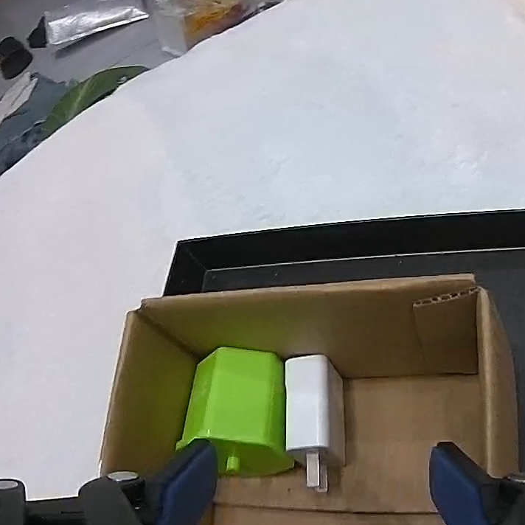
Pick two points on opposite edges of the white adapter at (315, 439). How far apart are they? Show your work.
Real size ≈ 6.5 cm
Edge pixels: (314, 355), (316, 490)
Apparent size = √((316 - 314)² + (490 - 355)²) = 135 px
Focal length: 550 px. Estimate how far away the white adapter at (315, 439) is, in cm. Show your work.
Distance from the camera = focal length × real size / apparent size = 550 × 6.5 / 135 = 26.5 cm
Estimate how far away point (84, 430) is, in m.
0.345
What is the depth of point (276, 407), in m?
0.262
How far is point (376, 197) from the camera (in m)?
0.348
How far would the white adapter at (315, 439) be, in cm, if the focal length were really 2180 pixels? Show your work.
Distance from the camera = focal length × real size / apparent size = 2180 × 6.5 / 135 = 105.0 cm
